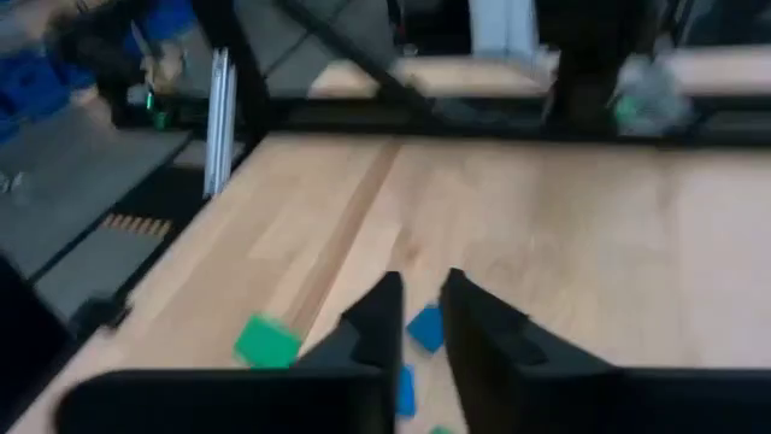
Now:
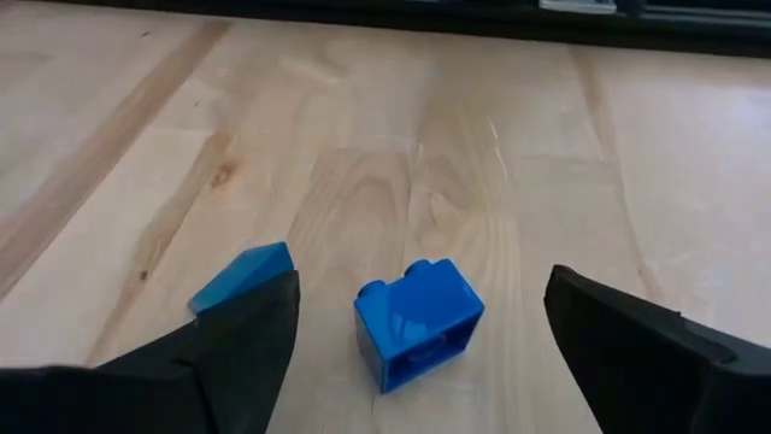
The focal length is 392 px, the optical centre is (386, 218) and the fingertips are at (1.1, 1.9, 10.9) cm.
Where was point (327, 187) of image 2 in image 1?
[472, 266]
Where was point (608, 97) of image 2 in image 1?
[679, 194]
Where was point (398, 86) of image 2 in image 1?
[516, 189]
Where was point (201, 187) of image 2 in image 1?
[399, 264]
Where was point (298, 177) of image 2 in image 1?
[454, 259]
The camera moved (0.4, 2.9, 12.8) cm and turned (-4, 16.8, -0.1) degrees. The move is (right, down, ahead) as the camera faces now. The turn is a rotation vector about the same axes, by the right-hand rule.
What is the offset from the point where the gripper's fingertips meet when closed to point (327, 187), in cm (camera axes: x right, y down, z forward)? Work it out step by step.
In image 1: (472, 266)
Lens distortion: small
Corrected for the turn = (472, 266) rotated by (4, -16.8, 0.1) degrees = (355, 238)
Disparity in y = 238 - 187 = 51 px
Pixels from centre = 238 - 218 = 20 px
Depth = (focal length * move down - pixels from centre * move ahead) / disparity = (392 * 2.9 - 20 * 12.8) / 51 = (1136.8 - 256) / 51 = 880.8 / 51 = 17.3 cm
Right of the camera = (x - centre x) * depth / focal length = (327 - 386) * 17.3 / 392 = -2.6 cm
Down from the camera = (y - centre y) * depth / focal length = (187 - 218) * 17.3 / 392 = -1.4 cm
From the fingertips = (right, down, depth) - fingertips = (-2.6, -1.4, 17.3) - (1.1, 1.9, 10.9) = (-3.7, -3.3, 6.4) cm
Would closing now pinch that exact spot? no
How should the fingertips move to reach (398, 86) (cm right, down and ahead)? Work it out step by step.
In image 1: (516, 189)
Lens distortion: small
Corrected for the turn = (516, 189) rotated by (4, -16.8, 0.1) degrees = (397, 163)
Disparity in y = 163 - 86 = 77 px
Pixels from centre = 163 - 218 = -55 px
Depth = (focal length * move down - pixels from centre * move ahead) / disparity = (392 * 2.9 - (-55) * 12.8) / 77 = (1136.8 - (-704)) / 77 = 1840.8 / 77 = 23.9 cm
Right of the camera = (x - centre x) * depth / focal length = (398 - 386) * 23.9 / 392 = 0.7 cm
Down from the camera = (y - centre y) * depth / focal length = (86 - 218) * 23.9 / 392 = -8.0 cm
From the fingertips = (right, down, depth) - fingertips = (0.7, -8.0, 23.9) - (1.1, 1.9, 10.9) = (-0.4, -9.9, 13.0) cm
Would closing now pinch that exact spot? no
